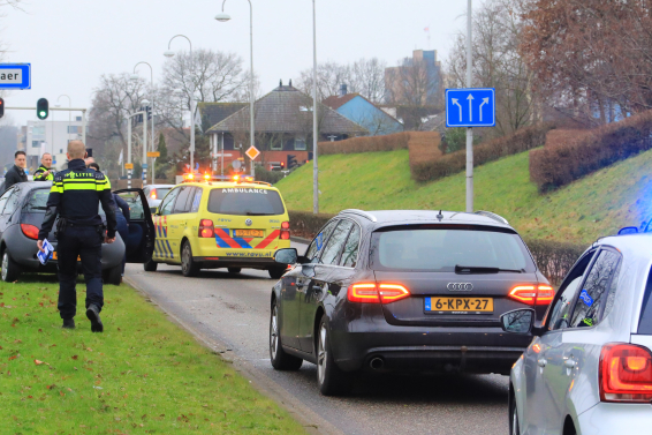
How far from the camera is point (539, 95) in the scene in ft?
150

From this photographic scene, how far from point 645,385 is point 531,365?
148 cm

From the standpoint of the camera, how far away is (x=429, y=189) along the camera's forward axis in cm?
4707

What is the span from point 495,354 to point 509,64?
51800mm

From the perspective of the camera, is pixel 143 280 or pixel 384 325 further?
pixel 143 280

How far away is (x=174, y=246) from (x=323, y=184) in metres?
38.7

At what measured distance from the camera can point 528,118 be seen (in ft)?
189

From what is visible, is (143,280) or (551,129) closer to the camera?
(143,280)

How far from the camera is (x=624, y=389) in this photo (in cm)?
435

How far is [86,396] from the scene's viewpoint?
7.84m

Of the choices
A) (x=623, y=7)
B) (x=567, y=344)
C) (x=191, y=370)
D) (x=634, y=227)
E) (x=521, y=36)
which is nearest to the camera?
(x=567, y=344)

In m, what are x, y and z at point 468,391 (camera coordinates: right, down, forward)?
(1.25, 1.53, 10.13)

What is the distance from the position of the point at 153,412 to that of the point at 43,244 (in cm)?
515

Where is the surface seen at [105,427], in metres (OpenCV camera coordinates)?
(-1.33, 1.26, 6.87)

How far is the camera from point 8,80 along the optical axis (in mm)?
19624

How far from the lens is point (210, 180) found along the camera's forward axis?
22.9m

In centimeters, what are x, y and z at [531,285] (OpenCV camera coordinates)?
(163, 54, 916)

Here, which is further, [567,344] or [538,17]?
[538,17]

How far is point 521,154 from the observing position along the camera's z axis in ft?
147

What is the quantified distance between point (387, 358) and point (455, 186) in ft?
120

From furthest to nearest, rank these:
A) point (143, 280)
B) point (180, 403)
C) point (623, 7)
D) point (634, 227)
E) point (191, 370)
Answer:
point (623, 7) → point (143, 280) → point (634, 227) → point (191, 370) → point (180, 403)

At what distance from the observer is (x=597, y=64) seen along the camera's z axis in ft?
127

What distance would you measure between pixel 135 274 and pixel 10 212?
20.6ft
